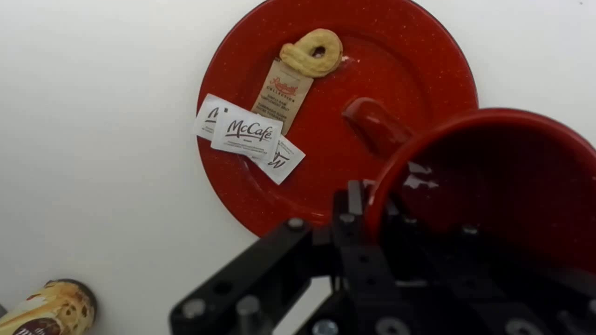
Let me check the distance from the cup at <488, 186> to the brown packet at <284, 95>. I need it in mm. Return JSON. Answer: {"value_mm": 210}
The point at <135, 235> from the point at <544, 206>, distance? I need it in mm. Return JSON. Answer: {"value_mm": 398}
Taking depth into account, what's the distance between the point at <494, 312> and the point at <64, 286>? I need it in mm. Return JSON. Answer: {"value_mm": 487}
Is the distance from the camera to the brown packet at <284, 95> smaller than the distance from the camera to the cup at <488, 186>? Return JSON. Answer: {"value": false}
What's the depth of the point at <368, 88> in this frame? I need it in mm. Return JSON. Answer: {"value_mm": 322}
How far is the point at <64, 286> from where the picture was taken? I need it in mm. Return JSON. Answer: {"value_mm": 417}
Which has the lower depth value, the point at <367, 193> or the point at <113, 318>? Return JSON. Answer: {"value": "point at <367, 193>"}
